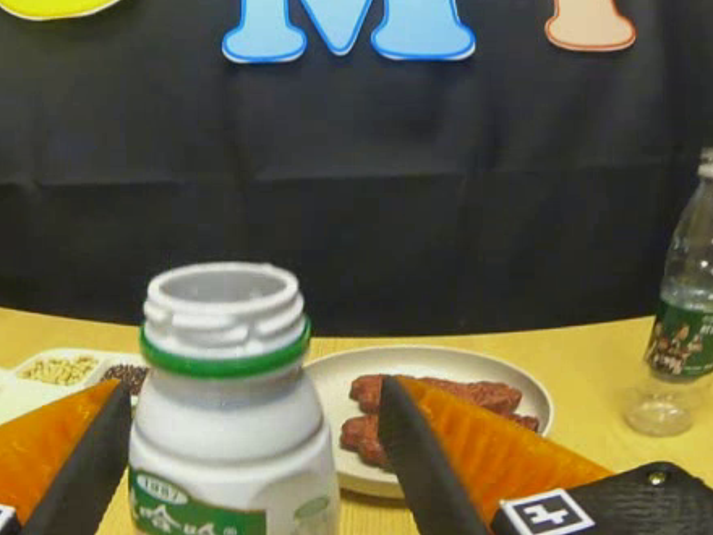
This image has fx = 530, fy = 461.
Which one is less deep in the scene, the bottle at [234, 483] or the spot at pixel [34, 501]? The spot at pixel [34, 501].
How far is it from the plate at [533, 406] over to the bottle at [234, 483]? 12.6 inches.
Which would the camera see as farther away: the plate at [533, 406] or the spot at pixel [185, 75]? The spot at pixel [185, 75].
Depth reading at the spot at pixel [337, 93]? 25.3 inches.
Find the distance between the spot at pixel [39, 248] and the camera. 25.8 inches.
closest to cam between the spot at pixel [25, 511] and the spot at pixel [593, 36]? The spot at pixel [25, 511].
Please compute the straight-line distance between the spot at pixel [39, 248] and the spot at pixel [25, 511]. 27.4 inches.
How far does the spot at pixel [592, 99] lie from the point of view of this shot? 26.7 inches.
